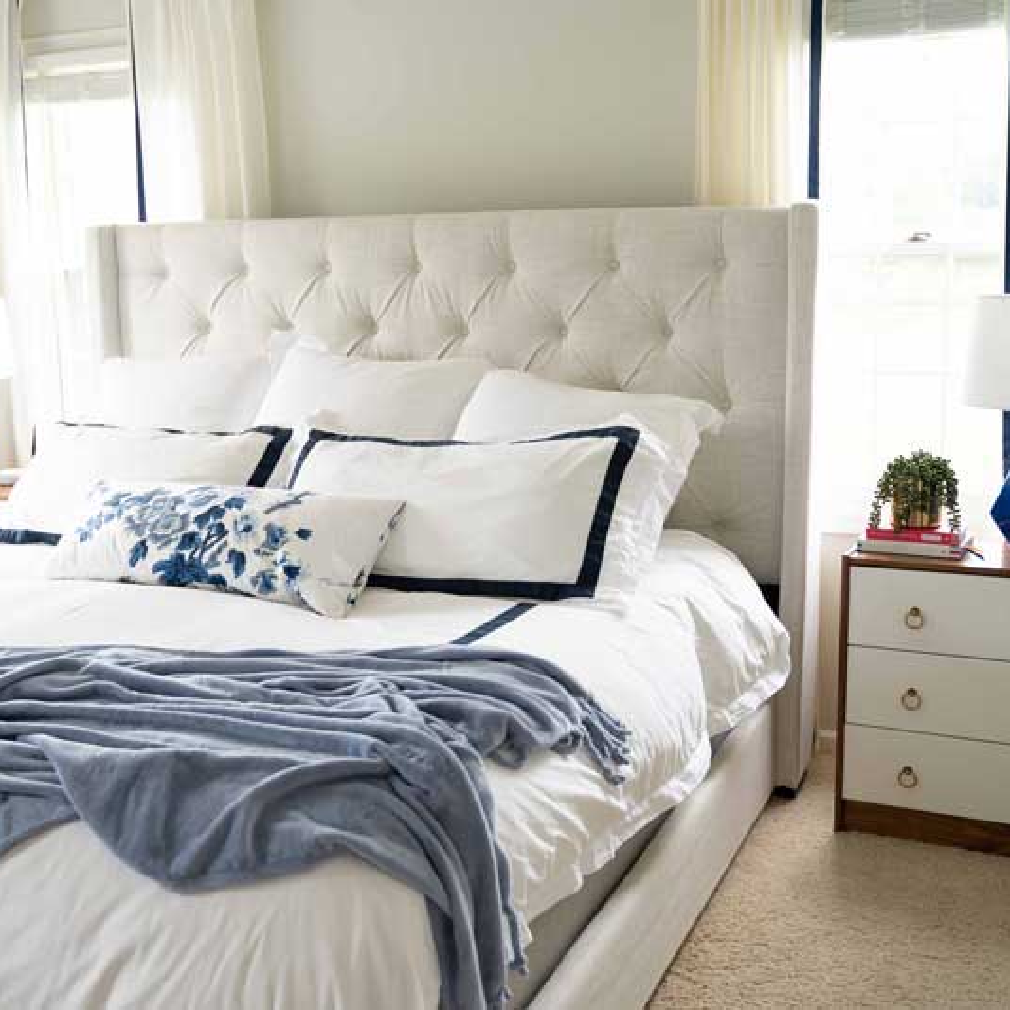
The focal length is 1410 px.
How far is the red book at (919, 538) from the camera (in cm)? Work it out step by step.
Edges: (864, 535), (962, 538)
Real size: about 20.9 cm
Size in the image = sqrt((962 - 864)^2 + (538 - 535)^2) = 98 px
Depth = focal length * real size / size in the image = 1410 * 20.9 / 98 = 300.7 cm
